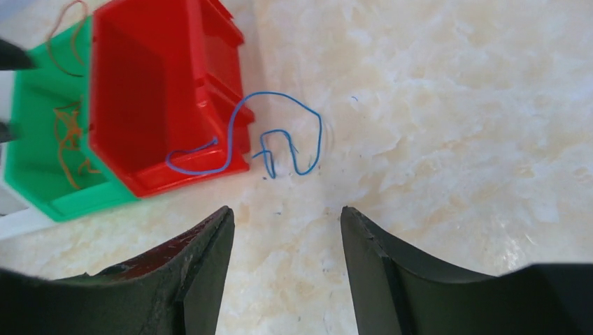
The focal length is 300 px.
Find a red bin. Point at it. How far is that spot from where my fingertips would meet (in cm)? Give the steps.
Where the fingertips would meet: pixel (288, 211), depth ≈ 14.9 cm
Red bin: pixel (167, 90), depth ≈ 33.5 cm
Forward = object depth − fingertip depth = 33.5 − 14.9 = 18.6 cm
Right of the fingertips ≈ -14.0 cm
Down from the fingertips ≈ -10.9 cm
Straight-line distance = √(forward² + right² + down²) = √(18.6² + (-14.0)² + (-10.9)²) = 25.7 cm
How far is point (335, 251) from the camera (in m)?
0.23
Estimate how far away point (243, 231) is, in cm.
27.0
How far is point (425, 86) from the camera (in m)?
0.23
